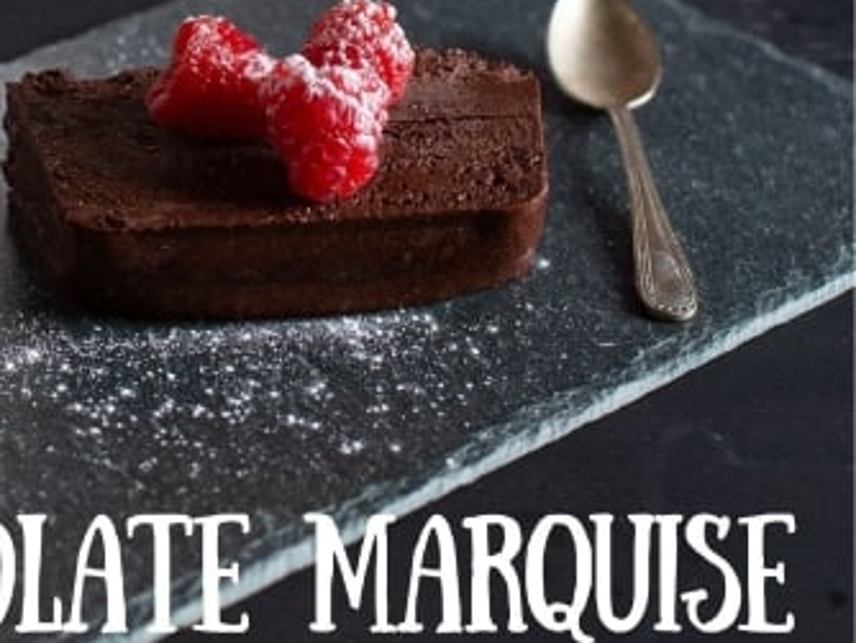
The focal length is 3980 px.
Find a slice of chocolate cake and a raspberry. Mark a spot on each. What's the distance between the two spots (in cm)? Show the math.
Slice of chocolate cake: at (247, 213), depth ≈ 69.1 cm
Raspberry: at (324, 124), depth ≈ 69.0 cm
Difference across the image ≈ 2.1 cm
Depth difference = 69.1 − 69.0 = 0.1 cm
Total distance = √(difference across the image² + depth difference²) = √(2.1² + 0.1²) = 2.1 cm
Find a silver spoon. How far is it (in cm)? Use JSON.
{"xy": [616, 85], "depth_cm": 76.8}
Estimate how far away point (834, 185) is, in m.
0.746
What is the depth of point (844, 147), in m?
0.760
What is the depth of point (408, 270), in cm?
70.0
